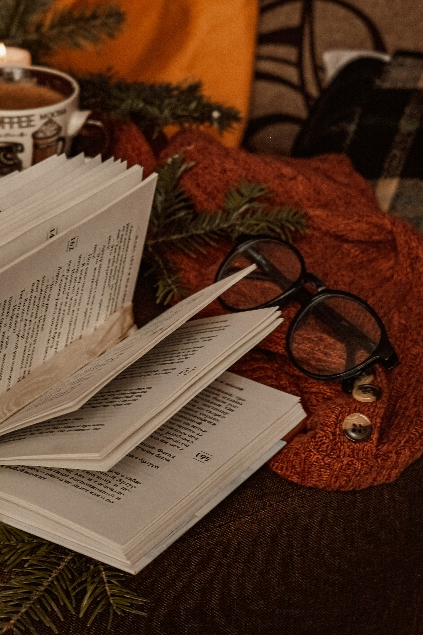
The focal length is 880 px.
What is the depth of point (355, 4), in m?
0.689
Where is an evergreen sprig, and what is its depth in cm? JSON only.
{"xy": [154, 102], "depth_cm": 63.6}
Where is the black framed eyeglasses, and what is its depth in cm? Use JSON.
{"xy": [319, 317], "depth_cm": 50.2}
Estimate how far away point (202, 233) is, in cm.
56.7
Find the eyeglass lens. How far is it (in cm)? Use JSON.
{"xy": [334, 336], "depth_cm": 49.7}
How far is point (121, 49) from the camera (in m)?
0.745
